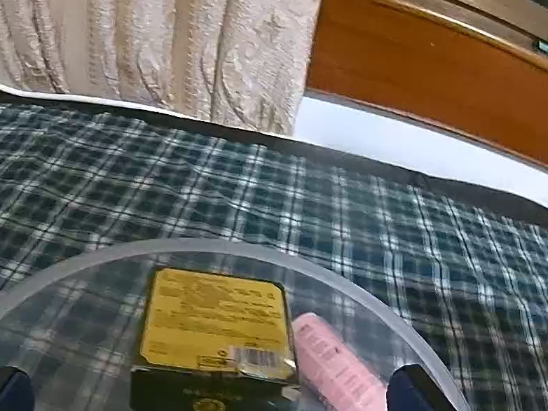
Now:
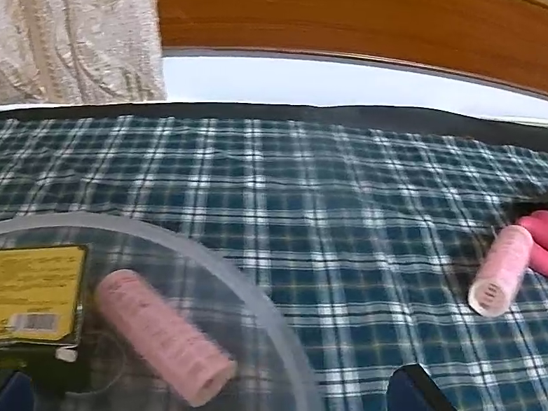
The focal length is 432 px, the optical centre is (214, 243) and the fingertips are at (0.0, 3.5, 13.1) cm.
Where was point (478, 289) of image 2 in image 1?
out of view
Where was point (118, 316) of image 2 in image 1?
[309, 357]
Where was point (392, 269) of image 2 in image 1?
[501, 344]
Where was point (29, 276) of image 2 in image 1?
[233, 307]
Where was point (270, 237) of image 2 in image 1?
[408, 298]
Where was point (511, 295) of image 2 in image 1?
out of view
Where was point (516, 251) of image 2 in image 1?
out of view
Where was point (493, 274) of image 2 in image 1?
out of view
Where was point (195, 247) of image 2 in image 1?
[376, 302]
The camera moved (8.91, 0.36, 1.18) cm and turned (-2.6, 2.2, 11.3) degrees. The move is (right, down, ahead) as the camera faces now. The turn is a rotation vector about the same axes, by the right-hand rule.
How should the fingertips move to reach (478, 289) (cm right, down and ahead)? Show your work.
Same point in image 1: out of view, so can't triangulate
Estimated depth ≈ 20.5 cm
Right of the camera ≈ 14.5 cm
Down from the camera ≈ 2.5 cm
Offset = (right, down, depth) - fingertips = (14.5, 2.5, 20.5) - (0.0, 3.5, 13.1) = (14.5, -1.0, 7.4) cm
Between the fingers? no
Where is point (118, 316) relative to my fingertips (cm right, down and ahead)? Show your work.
Same point in image 1: (309, 357)
Lens distortion: small
Without the rotation = (309, 357) rotated by (2.6, -2.2, -11.3) degrees = (309, 317)
Disparity in x = 309 - 118 = 191 px
Pixels from centre = 309 - 214 = 95 px
Depth = (focal length · move right - pixels from centre · move ahead) / disparity = (432 · 8.91 - 95 · 1.18) / 191 = (3849.12 - 112.1) / 191 = 3737.02 / 191 = 19.6 cm
Right of the camera ≈ -4.5 cm
Down from the camera ≈ 3.4 cm
Offset = (right, down, depth) - fingertips = (-4.5, 3.4, 19.6) - (0.0, 3.5, 13.1) = (-4.5, -0.1, 6.5) cm
Between the fingers? no
